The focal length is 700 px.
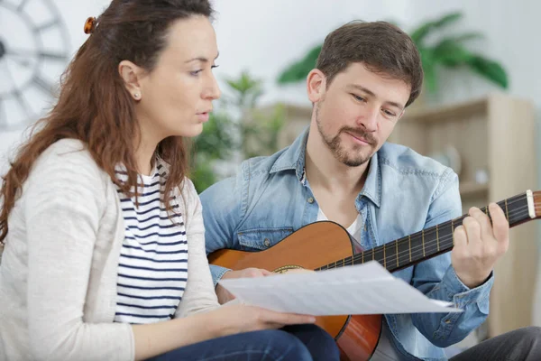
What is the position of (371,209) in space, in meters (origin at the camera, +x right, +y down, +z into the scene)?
(0.27, 0.08, 1.86)

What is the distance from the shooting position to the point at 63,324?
1.12 metres

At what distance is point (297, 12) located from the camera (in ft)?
15.0

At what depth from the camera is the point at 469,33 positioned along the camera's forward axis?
429cm

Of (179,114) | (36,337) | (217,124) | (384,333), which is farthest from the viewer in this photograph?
(217,124)

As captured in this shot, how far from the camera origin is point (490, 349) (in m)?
1.61

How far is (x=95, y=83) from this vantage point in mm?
1338

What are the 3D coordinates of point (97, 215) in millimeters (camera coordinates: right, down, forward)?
(-300, 60, 1220)

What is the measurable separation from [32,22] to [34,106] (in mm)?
424

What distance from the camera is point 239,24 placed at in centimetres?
431

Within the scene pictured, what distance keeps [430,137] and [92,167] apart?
140 inches

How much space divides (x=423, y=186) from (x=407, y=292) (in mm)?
857

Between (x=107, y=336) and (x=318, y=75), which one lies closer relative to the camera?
(x=107, y=336)

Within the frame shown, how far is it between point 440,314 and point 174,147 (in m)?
0.71

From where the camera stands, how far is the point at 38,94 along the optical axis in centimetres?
360

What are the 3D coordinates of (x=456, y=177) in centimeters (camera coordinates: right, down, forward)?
(50, -1, 189)

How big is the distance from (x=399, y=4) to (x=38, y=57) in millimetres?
2524

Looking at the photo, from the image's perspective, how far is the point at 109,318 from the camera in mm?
1228

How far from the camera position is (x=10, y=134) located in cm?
350

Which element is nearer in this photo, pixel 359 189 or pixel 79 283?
pixel 79 283

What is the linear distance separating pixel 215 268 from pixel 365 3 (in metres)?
3.43

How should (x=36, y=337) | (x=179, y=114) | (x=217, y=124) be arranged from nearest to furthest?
(x=36, y=337) → (x=179, y=114) → (x=217, y=124)

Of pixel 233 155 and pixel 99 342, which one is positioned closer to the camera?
pixel 99 342
